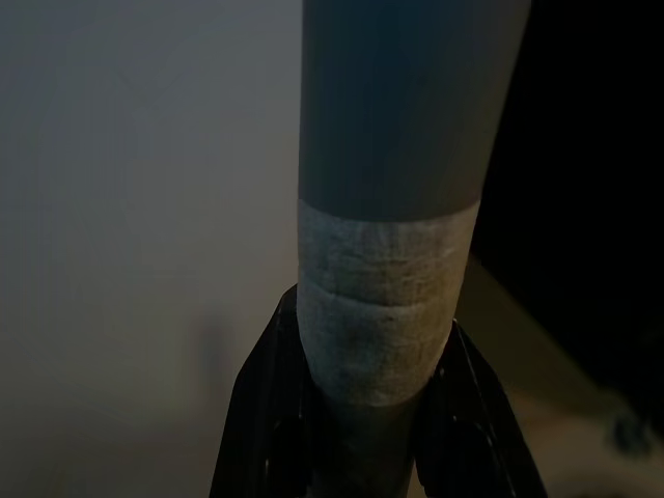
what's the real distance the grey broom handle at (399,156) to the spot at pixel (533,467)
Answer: 4.8 cm.
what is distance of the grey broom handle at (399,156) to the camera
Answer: 5.3 cm.
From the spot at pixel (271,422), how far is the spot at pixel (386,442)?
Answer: 2.2 cm.
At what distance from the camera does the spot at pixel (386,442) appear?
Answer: 7.1 cm.
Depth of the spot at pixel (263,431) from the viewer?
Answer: 6.0 cm.
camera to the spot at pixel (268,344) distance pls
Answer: 7.2 cm.
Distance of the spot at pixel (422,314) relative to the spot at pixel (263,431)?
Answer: 2.8 cm.
